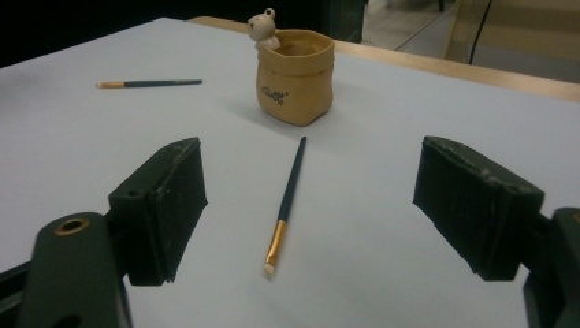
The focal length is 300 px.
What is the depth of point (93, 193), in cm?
26.1
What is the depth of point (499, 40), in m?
1.293
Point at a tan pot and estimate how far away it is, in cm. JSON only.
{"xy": [294, 75], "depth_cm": 28.0}
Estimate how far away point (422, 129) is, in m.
0.301
